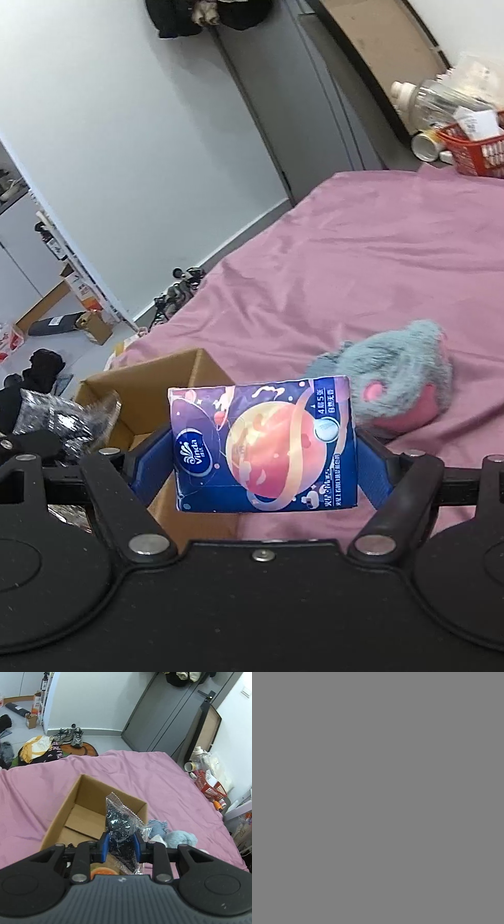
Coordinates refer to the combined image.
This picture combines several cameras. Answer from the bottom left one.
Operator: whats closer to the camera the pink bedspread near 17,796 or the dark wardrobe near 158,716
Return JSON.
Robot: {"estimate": "pink bedspread"}
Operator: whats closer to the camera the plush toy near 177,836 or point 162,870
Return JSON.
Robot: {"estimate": "point 162,870"}
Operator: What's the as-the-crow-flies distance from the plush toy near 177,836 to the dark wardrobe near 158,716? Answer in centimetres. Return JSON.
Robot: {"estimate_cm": 129.2}
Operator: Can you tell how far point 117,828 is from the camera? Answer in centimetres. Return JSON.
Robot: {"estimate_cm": 14.4}
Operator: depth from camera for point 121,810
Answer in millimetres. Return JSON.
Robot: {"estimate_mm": 152}
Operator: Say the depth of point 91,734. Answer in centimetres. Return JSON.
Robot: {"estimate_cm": 140.8}
